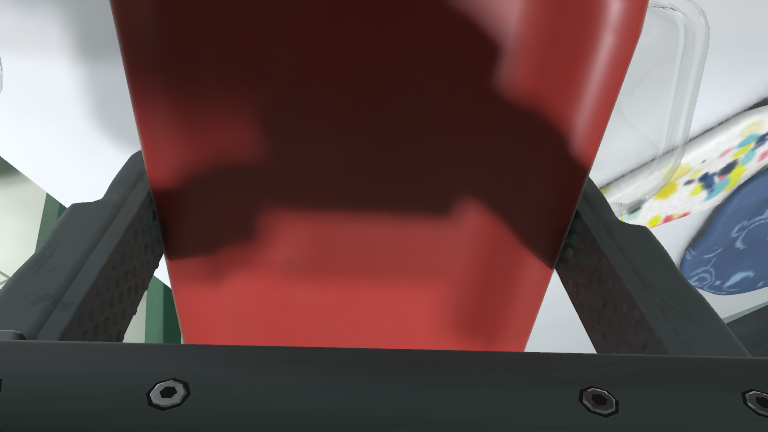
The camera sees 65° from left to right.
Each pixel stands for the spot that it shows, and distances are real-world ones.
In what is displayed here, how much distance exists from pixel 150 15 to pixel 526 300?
11.1 cm

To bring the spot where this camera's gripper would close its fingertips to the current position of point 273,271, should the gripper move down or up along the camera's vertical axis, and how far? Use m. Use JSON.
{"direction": "down", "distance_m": 0.021}

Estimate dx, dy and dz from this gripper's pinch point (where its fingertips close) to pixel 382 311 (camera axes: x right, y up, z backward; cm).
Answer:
(0.5, -3.3, -0.3)

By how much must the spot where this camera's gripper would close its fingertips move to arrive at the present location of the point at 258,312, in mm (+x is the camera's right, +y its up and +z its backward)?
(-29, -33, -2)

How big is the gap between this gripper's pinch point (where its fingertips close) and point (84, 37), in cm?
13.9

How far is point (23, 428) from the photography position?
63 mm

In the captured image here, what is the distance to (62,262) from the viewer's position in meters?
0.109

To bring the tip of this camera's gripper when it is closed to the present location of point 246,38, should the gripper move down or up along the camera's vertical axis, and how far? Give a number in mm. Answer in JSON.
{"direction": "up", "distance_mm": 27}

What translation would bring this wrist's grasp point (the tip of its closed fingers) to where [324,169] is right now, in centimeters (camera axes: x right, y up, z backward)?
(-0.8, 0.4, 2.9)

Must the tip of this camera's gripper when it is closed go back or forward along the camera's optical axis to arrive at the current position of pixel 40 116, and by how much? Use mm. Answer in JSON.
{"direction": "forward", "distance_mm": 83}

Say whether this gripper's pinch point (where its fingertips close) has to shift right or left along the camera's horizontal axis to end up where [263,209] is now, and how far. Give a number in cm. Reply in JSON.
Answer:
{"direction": "left", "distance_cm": 2.3}

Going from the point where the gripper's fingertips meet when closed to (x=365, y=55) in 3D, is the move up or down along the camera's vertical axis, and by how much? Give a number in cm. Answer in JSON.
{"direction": "up", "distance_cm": 2.5}

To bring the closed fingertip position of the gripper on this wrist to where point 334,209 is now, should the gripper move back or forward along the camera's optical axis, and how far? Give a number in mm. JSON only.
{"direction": "back", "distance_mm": 21}

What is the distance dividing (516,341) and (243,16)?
0.368ft

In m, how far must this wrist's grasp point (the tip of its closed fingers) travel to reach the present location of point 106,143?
0.155

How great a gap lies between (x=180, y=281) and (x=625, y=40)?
0.375 ft

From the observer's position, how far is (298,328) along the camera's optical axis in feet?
0.558

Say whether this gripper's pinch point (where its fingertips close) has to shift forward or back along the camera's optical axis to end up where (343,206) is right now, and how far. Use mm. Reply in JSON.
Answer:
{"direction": "back", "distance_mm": 22}

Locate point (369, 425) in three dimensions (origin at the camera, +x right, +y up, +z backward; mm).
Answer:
(-2, -23, -67)

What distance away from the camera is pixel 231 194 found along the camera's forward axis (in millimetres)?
139
